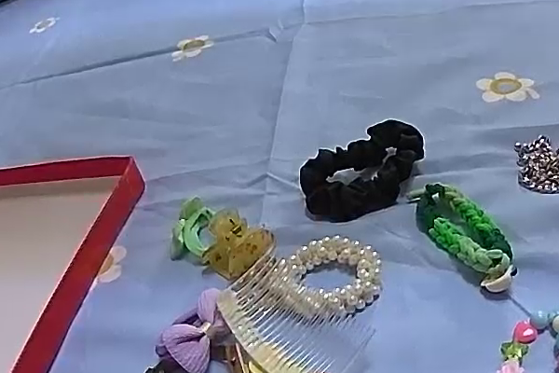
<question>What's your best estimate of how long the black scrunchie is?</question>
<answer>~8.6 cm</answer>
